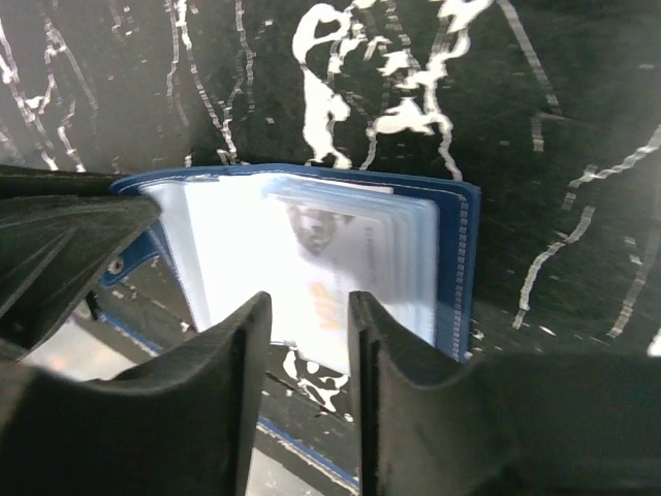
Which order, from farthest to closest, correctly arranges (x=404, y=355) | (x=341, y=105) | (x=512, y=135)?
(x=341, y=105)
(x=512, y=135)
(x=404, y=355)

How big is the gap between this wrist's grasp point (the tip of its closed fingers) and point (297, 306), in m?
0.043

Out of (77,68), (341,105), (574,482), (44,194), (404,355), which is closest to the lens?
(574,482)

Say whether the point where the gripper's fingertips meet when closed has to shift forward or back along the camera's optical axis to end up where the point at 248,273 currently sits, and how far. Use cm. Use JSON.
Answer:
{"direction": "forward", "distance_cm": 4.4}

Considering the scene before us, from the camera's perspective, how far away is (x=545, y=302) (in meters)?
0.138

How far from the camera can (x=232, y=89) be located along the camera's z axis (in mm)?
156

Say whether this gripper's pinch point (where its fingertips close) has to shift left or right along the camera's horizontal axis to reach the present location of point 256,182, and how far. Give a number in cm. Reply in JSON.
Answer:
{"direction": "left", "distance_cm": 2.2}

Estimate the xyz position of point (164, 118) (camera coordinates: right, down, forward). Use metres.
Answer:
(-0.076, -0.061, 0.184)

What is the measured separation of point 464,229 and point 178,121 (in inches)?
5.19

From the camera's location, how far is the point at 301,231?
0.165 metres

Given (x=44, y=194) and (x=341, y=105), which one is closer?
(x=341, y=105)

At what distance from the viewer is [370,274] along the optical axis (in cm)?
16.0

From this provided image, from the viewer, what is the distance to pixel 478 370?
0.041 m

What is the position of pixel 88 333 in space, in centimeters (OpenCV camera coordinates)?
(-25.8, 8.6, 42.7)

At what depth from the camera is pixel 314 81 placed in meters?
0.137

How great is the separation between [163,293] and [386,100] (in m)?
0.220

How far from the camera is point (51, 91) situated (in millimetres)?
219

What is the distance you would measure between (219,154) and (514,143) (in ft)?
0.396

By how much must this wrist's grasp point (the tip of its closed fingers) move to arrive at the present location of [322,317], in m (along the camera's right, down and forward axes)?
(0.004, 0.014, 0.038)

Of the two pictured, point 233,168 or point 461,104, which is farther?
point 233,168

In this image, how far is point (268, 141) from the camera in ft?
0.529

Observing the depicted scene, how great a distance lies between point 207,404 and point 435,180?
9.9 centimetres

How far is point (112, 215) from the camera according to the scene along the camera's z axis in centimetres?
17.2

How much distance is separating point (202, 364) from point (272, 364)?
187mm

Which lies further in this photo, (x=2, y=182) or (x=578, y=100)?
(x=2, y=182)

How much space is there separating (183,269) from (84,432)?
17.6 centimetres

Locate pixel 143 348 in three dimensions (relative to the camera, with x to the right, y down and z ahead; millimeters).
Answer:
(-167, 86, 359)
